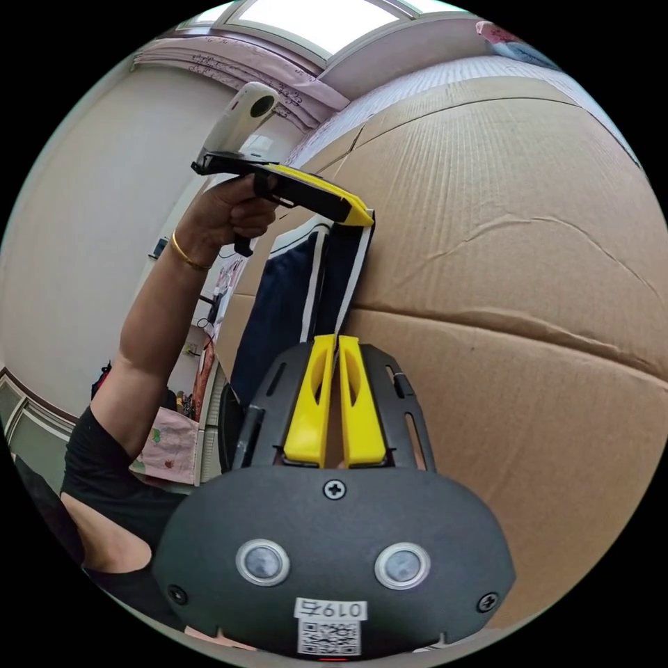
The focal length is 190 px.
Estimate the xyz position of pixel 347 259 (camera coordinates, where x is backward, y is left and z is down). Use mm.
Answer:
(-314, -24, -134)

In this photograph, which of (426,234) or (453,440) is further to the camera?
(426,234)

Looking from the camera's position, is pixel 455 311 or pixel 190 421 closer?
pixel 455 311

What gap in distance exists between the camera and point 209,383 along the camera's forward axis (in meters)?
1.465

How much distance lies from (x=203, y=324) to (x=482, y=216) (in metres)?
1.995

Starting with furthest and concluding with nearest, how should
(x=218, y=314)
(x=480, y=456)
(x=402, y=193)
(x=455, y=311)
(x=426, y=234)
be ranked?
(x=218, y=314) > (x=402, y=193) > (x=426, y=234) > (x=455, y=311) > (x=480, y=456)

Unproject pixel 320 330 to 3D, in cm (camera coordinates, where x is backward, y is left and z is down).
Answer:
(-32.0, 2.1, -1.5)

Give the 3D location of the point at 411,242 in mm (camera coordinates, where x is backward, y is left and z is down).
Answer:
(-273, -123, -152)

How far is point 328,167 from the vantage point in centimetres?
72.0

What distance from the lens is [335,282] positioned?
12.73 inches

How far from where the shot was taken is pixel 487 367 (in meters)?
0.162

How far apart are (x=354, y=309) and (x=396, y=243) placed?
13.4cm

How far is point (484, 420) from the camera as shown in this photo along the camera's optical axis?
0.488ft

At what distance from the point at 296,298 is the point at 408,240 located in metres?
0.247

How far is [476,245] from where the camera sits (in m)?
0.193

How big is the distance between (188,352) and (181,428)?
880mm

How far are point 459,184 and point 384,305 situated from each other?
0.834 feet

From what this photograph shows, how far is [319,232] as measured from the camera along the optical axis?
1.140 ft

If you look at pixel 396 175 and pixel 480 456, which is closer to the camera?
pixel 480 456

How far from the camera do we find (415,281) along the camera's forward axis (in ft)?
0.827

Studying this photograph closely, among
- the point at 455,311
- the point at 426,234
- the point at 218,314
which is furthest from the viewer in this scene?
the point at 218,314

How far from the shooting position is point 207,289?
5.483 ft

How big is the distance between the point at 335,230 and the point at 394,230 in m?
0.110
